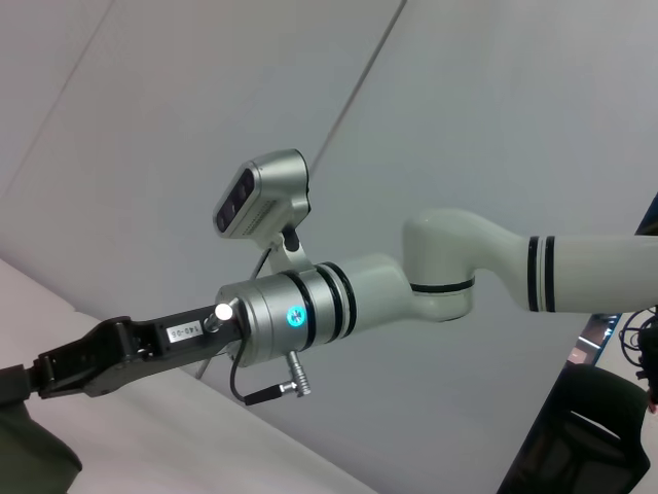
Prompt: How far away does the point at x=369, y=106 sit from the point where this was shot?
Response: 849 mm

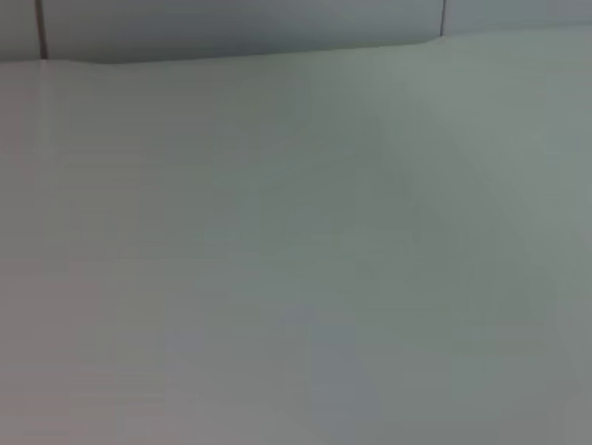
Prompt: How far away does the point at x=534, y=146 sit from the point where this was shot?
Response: 681 mm

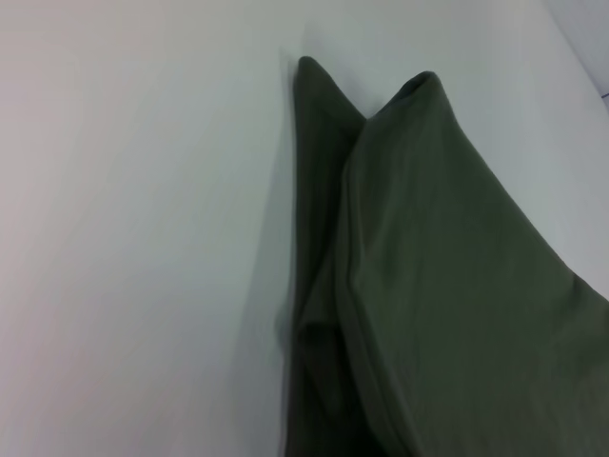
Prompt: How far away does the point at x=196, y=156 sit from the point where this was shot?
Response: 208 mm

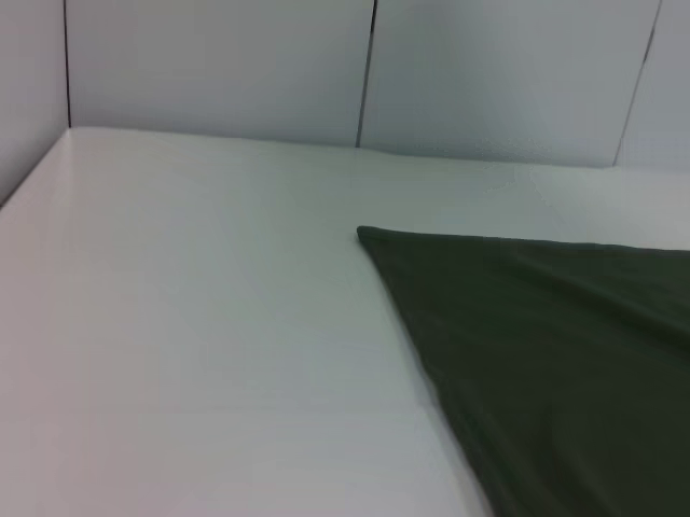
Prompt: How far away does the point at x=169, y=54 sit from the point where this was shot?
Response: 837 mm

